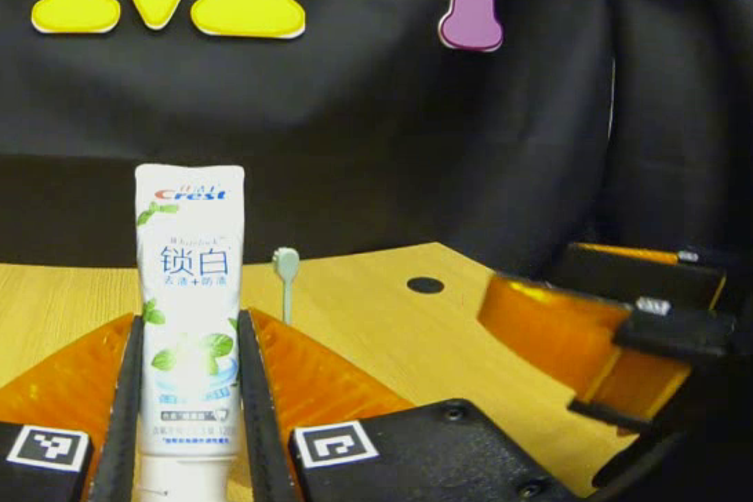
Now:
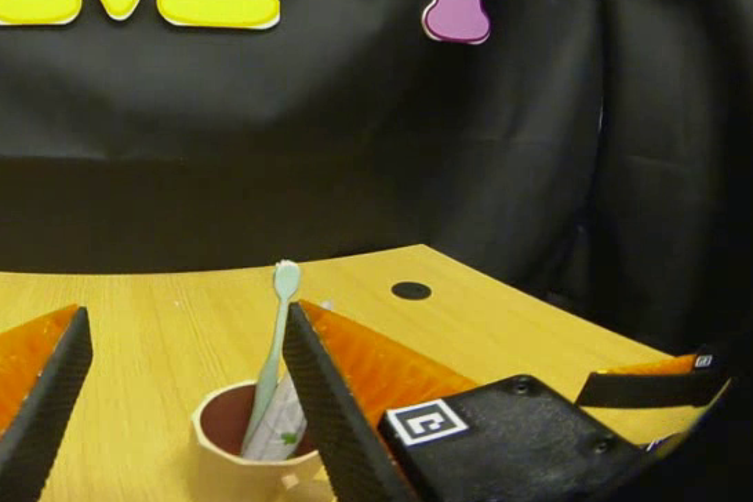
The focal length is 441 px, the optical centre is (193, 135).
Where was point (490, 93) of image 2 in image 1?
[504, 97]
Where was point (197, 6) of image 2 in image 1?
[229, 16]
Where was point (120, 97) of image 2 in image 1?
[158, 101]
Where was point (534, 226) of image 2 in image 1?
[545, 225]
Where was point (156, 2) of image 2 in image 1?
[190, 12]
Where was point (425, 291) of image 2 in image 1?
[438, 286]
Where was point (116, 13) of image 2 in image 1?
[153, 22]
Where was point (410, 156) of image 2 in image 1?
[427, 157]
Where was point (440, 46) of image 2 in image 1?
[455, 53]
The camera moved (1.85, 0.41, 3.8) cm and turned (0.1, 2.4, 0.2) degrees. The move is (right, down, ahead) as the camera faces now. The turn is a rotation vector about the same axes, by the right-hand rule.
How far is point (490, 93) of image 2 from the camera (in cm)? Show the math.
In image 1: (504, 97)
Lens distortion: too large to triangulate
Estimated depth ≈ 64.4 cm
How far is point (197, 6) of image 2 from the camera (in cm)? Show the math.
In image 1: (229, 16)
Lens distortion: too large to triangulate
Estimated depth ≈ 51.5 cm
